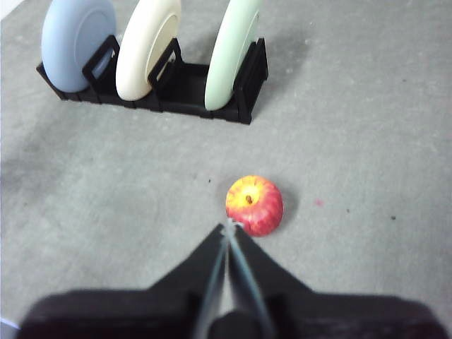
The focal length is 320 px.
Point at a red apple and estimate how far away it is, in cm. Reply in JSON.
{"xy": [254, 205], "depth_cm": 37.2}
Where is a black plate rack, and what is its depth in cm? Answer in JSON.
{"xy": [170, 85], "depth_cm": 58.9}
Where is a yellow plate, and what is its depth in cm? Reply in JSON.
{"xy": [147, 48], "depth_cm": 44.8}
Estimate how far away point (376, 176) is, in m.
0.427
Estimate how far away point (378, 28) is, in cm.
58.3
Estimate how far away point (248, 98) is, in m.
0.502
